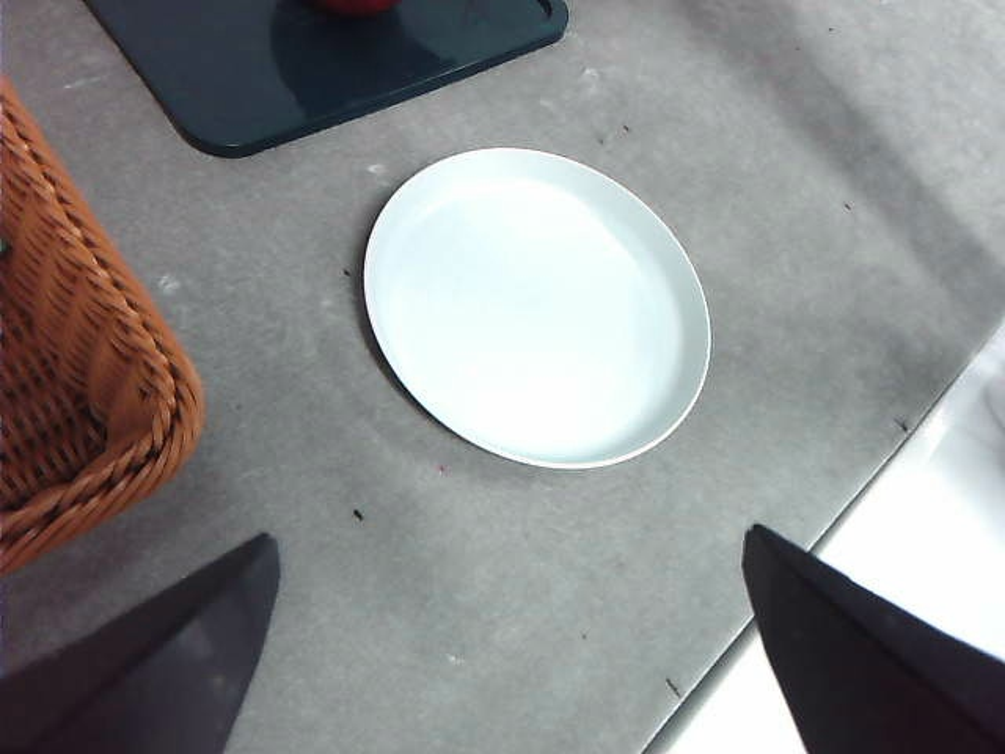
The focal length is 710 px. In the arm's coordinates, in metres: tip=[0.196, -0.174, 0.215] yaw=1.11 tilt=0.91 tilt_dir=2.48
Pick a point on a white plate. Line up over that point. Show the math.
White plate: pixel (536, 305)
Going straight down, the gripper lands at: (397, 689)
Gap right in the image ≈ 0.056 m
Gap up in the image ≈ 0.188 m
Image right, in the arm's axes = (cos(yaw), sin(yaw)) = (cos(1.11), sin(1.11)) = (0.445, 0.896)
Image up, in the arm's axes = (-sin(yaw), cos(yaw)) = (-0.896, 0.445)
Move = gap right · image right + gap up · image up = 0.056 · (0.445, 0.896) + 0.188 · (-0.896, 0.445) = (-0.144, 0.134) m
Goal = tip + move = (0.196, -0.174) + (-0.144, 0.134) = (0.052, -0.040) m
Length of the move = √((-0.144)² + 0.134²) = 0.197 m
Already lined up (within 0.02 m)? 0.197 ≥ 0.02, so no
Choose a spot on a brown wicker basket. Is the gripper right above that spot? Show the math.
Brown wicker basket: pixel (99, 384)
Going straight down, the gripper lands at: (397, 689)
Gap right in the image ≈ -0.125 m
Gap up in the image ≈ 0.100 m
Image right, in the arm's axes = (cos(yaw), sin(yaw)) = (cos(1.11), sin(1.11)) = (0.445, 0.896)
Image up, in the arm's axes = (-sin(yaw), cos(yaw)) = (-0.896, 0.445)
Move = gap right · image right + gap up · image up = -0.125 · (0.445, 0.896) + 0.100 · (-0.896, 0.445) = (-0.145, -0.068) m
Goal = tip + move = (0.196, -0.174) + (-0.145, -0.068) = (0.051, -0.242) m
Length of the move = √((-0.145)² + (-0.068)²) = 0.160 m
Lined up (within 0.02 m)? 0.160 ≥ 0.02, so no
